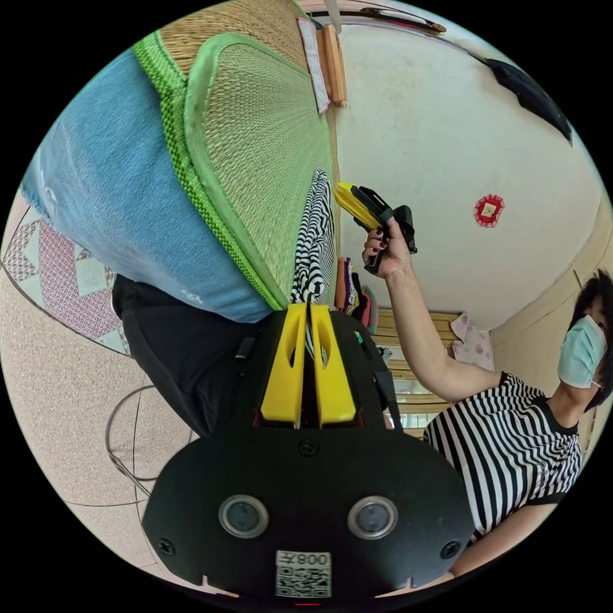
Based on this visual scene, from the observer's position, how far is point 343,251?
1818 mm

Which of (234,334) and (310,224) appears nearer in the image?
(234,334)

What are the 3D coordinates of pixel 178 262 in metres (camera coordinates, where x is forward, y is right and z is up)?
(0.126, -0.110, 0.041)

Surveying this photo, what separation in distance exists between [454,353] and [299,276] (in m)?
2.885

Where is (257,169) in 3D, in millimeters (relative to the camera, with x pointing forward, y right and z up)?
(146, -53, 145)

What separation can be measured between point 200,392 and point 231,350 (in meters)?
0.080

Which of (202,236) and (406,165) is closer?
(202,236)

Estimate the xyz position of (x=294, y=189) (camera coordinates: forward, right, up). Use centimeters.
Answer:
(28.2, -2.5, 21.8)

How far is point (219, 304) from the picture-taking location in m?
0.199

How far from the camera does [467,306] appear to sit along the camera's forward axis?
2.086 m

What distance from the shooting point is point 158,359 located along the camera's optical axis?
0.708ft

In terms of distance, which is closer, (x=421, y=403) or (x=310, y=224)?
(x=310, y=224)

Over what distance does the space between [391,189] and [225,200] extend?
1.502 metres

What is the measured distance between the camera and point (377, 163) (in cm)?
97.2

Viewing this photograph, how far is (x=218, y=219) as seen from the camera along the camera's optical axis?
11.3 cm

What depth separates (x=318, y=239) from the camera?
1.201 feet

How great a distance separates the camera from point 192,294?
0.171 meters

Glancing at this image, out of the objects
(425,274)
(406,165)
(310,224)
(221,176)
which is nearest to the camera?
(221,176)

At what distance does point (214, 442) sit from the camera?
0.046 m

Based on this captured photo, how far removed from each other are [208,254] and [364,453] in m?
0.167

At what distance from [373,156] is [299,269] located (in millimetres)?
1293

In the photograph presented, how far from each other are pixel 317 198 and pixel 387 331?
234.1 cm

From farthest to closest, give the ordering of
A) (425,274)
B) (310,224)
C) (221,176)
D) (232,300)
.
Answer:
(425,274) → (310,224) → (232,300) → (221,176)
